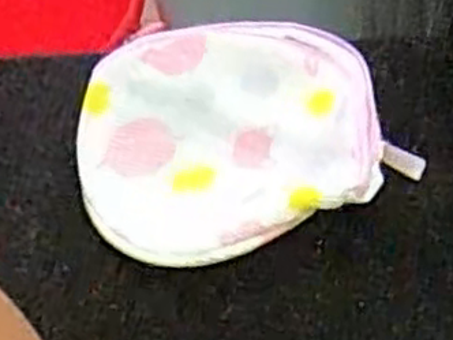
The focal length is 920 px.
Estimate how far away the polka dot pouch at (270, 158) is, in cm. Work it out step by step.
Endpoints: (75, 160), (425, 160)
Real size ≈ 21.2 cm
Size in the image = 425 − 75 = 350 px
Distance from the camera = focal length × real size ÷ size in the image = 920 × 21.2 ÷ 350 = 55.7 cm
